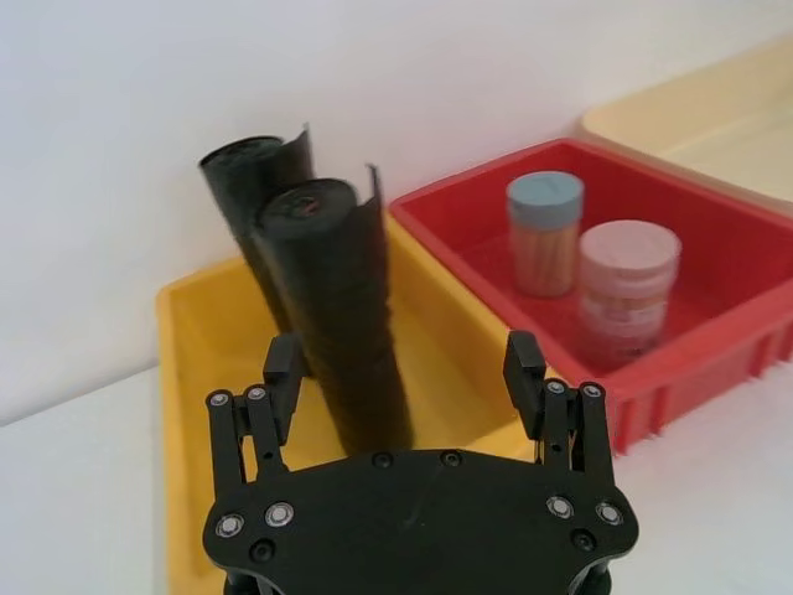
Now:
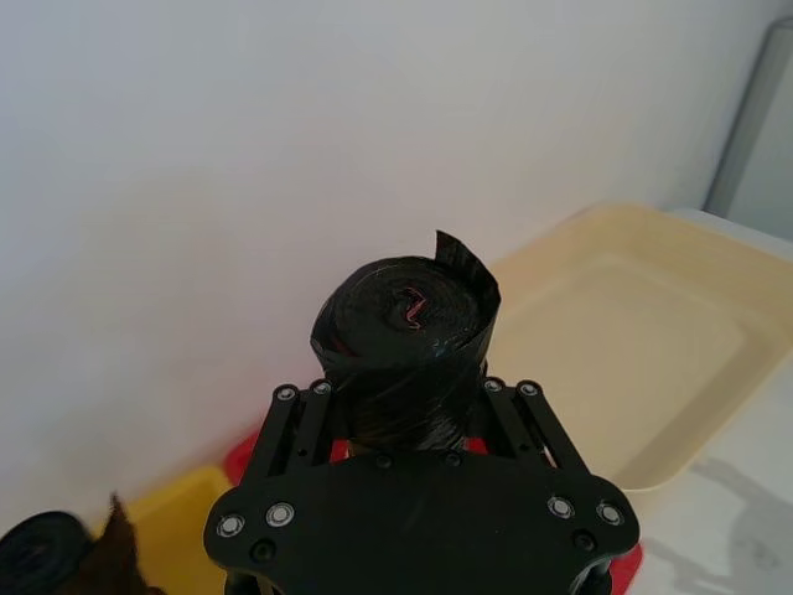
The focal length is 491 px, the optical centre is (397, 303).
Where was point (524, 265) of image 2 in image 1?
[705, 88]
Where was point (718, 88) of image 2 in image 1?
out of view
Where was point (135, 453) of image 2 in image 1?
hidden
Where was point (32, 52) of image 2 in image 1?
out of view
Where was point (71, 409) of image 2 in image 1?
[266, 111]
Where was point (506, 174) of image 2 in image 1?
out of view
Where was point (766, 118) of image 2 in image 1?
out of view
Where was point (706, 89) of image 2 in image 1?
out of view
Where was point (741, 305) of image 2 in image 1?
out of view
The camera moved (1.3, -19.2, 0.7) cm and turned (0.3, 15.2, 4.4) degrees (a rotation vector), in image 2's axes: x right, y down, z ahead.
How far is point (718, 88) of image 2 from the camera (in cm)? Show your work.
In image 1: out of view, so can't triangulate
Depth by eye ≈ 65.3 cm
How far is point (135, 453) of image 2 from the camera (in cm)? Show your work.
In image 1: hidden, so can't triangulate
Depth by eye ≈ 34.9 cm
